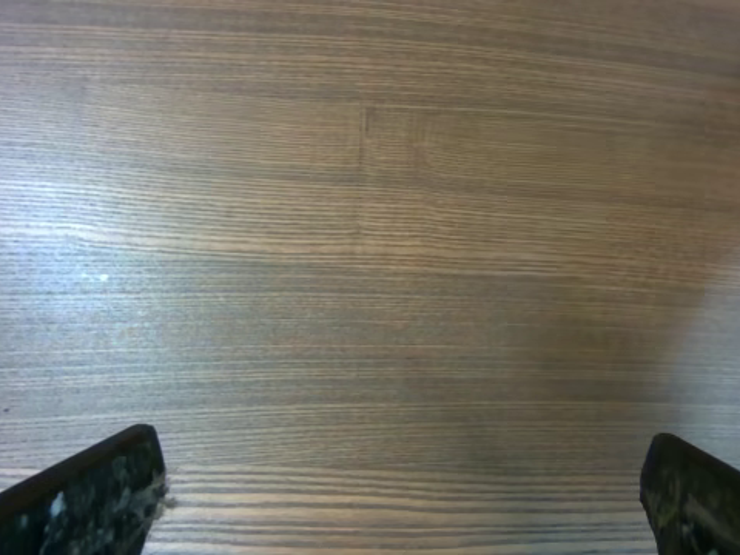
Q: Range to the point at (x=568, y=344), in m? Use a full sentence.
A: The estimated depth of the point at (x=568, y=344) from the camera is 0.313 meters.
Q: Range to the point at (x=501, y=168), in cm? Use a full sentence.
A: The estimated depth of the point at (x=501, y=168) from the camera is 32.1 centimeters.
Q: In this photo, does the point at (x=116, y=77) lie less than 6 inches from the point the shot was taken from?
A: no
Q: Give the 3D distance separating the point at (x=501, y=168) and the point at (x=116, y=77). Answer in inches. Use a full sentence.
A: The point at (x=116, y=77) lies at a distance from the point at (x=501, y=168) of about 9.5 inches.
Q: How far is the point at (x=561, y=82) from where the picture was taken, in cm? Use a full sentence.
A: The distance from the camera to the point at (x=561, y=82) is 33.0 centimeters.
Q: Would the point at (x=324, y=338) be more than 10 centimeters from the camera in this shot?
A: yes
